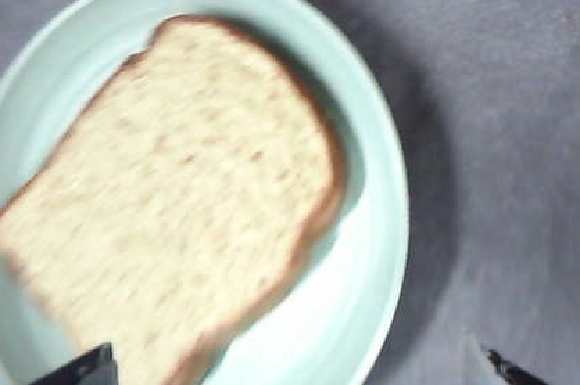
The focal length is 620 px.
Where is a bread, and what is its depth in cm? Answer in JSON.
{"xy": [169, 219], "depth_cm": 24.3}
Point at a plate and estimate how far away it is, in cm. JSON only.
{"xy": [290, 371], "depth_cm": 23.7}
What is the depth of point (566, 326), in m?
0.203
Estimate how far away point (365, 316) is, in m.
0.218
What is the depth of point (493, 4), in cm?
21.5
